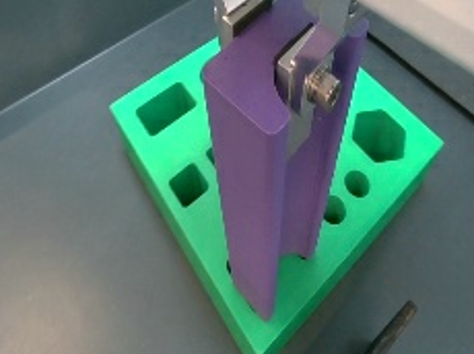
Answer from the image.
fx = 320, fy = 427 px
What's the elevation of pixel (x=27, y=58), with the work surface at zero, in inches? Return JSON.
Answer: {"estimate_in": 1.1}
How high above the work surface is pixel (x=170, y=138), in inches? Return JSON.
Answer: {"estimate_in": 1.9}
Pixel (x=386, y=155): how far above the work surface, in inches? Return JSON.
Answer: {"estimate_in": 0.6}
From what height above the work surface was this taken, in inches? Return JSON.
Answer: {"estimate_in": 10.7}
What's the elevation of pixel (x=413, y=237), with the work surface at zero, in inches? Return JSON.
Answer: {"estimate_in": 0.0}
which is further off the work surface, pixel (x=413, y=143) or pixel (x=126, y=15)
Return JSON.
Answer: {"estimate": "pixel (x=413, y=143)"}
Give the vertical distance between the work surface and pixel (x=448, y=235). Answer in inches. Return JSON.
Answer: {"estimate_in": 0.0}
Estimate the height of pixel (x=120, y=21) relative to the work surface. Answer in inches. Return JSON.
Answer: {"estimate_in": 0.7}
